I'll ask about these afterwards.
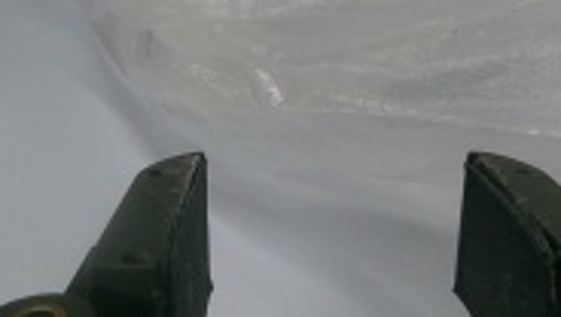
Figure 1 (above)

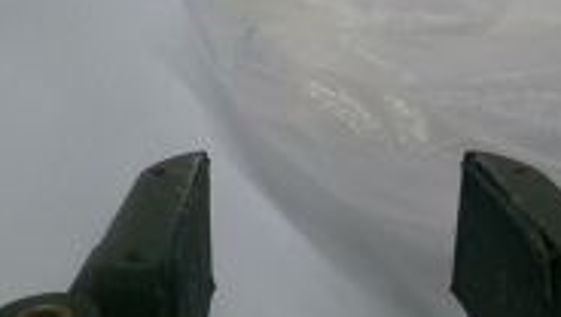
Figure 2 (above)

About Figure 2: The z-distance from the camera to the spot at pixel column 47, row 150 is 17.8 cm.
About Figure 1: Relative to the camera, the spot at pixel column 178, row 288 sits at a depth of 7.8 cm.
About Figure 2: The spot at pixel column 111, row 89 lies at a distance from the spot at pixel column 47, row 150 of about 2.4 cm.
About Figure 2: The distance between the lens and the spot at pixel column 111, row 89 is 18.4 cm.
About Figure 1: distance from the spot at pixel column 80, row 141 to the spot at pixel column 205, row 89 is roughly 3.9 cm
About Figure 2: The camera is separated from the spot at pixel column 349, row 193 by 15.1 cm.
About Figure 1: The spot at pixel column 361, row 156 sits 16.6 cm from the camera.
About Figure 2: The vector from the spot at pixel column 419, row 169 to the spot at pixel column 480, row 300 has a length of 5.6 cm.
